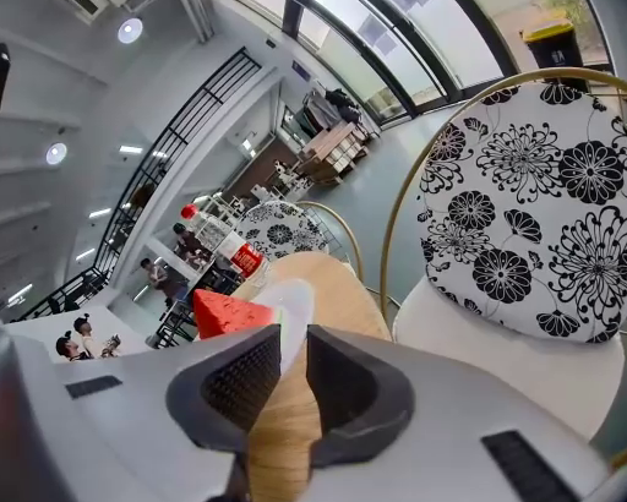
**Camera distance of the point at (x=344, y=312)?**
~0.17 m.

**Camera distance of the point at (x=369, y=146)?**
~2.81 m.

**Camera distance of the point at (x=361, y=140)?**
~2.60 m.

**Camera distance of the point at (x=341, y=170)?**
~2.57 m.

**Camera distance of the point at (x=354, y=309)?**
~0.17 m.

